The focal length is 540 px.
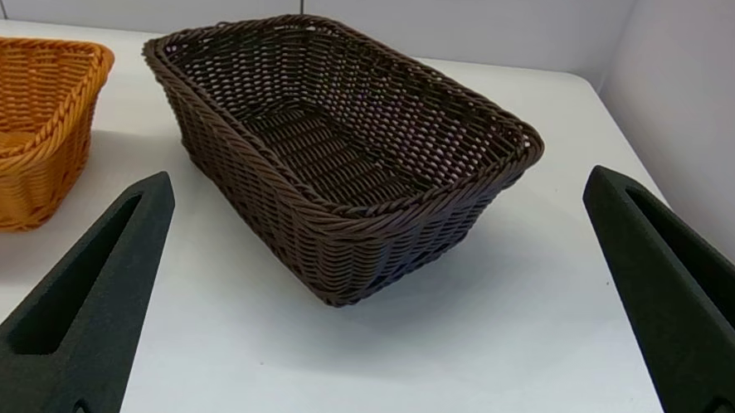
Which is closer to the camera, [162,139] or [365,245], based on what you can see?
[365,245]

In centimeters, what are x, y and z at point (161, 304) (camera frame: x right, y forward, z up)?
(-14.3, 35.4, -6.8)

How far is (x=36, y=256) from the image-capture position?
36.6cm

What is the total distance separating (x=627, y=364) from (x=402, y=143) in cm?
24.5

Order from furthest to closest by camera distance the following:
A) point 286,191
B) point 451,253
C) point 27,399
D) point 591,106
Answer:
point 591,106
point 451,253
point 286,191
point 27,399

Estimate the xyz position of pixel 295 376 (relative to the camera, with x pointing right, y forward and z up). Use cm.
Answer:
(-4.5, 32.9, -10.6)

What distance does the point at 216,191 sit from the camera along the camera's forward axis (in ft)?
1.519

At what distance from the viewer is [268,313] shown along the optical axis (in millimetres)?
365

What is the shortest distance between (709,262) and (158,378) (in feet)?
0.967

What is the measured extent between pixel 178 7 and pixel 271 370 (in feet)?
1.760

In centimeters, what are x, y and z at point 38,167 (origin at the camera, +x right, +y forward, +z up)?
(-23.1, 34.4, 2.9)

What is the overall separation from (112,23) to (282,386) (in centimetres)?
58.8

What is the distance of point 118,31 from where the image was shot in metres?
0.688

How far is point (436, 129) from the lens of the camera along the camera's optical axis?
1.511 feet

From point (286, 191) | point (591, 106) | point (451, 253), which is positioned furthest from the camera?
point (591, 106)

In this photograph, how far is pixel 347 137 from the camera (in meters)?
0.528

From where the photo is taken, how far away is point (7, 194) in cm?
34.6

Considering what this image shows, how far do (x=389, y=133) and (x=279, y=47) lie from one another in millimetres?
147

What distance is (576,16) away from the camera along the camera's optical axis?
711mm

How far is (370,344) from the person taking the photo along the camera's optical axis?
36.2 cm

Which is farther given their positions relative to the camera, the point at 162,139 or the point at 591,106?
the point at 591,106

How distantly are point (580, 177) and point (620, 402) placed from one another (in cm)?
27.8

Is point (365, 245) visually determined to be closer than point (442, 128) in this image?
Yes
